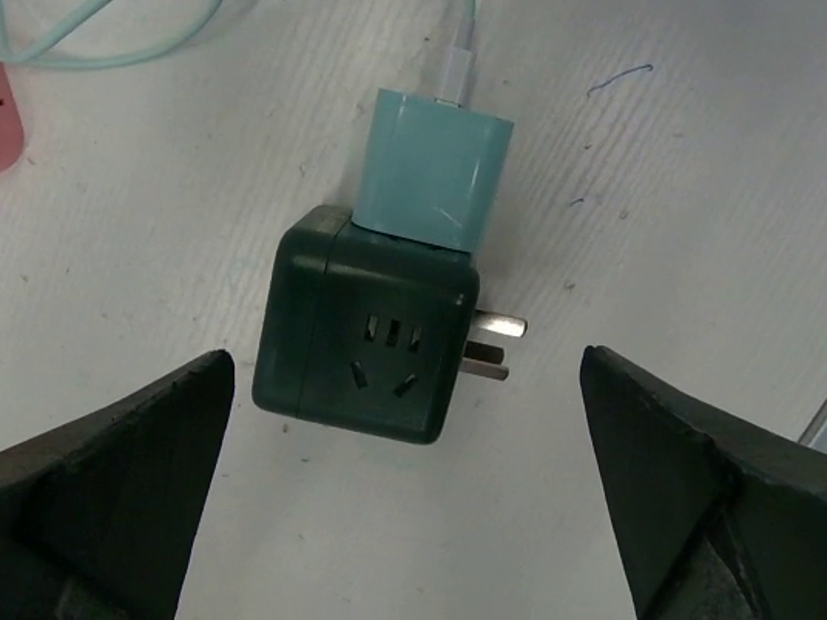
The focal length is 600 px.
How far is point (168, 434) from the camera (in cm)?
11.0
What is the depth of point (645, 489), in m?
0.10
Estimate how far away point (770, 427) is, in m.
0.24
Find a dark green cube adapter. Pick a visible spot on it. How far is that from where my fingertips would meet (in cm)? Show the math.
Where the fingertips would meet: at (408, 354), depth ≈ 14.8 cm
Dark green cube adapter: at (372, 315), depth ≈ 16.6 cm
Ahead = object depth - fingertip depth = 16.6 - 14.8 = 1.8 cm
Right of the fingertips ≈ -1.1 cm
Down from the fingertips ≈ -0.8 cm
Total distance = sqrt(ahead^2 + right^2 + down^2) = sqrt(1.8^2 + (-1.1)^2 + (-0.8)^2) = 2.3 cm
